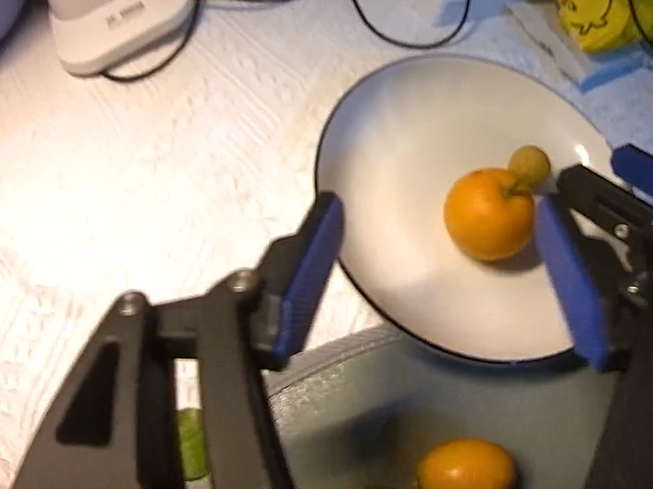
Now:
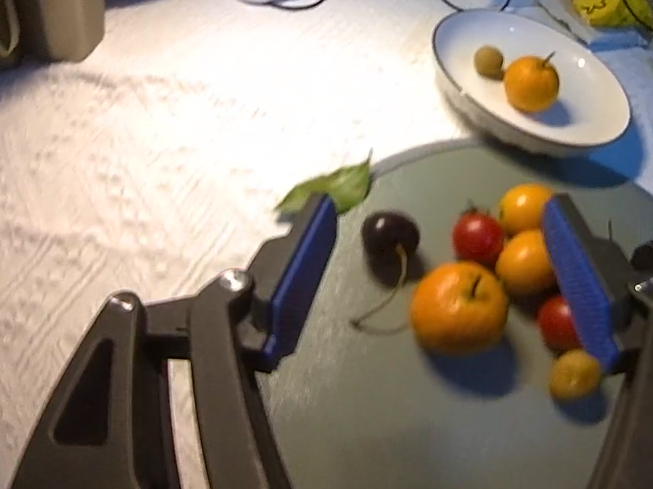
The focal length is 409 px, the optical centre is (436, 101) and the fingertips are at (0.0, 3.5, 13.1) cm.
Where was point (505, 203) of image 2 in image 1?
[429, 475]
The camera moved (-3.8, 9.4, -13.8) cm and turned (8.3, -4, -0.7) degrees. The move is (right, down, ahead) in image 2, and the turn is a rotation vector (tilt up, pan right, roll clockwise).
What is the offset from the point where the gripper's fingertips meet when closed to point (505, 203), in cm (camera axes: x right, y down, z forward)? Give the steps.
Match in image 1: (429, 475)
Lens distortion: too large to triangulate
Depth: about 21.6 cm
Right of the camera: about 3.8 cm
Down from the camera: about 5.6 cm
Offset = (right, down, depth) - fingertips = (3.8, 5.6, 21.6) - (0.0, 3.5, 13.1) = (3.8, 2.1, 8.5) cm
Between the fingers? no
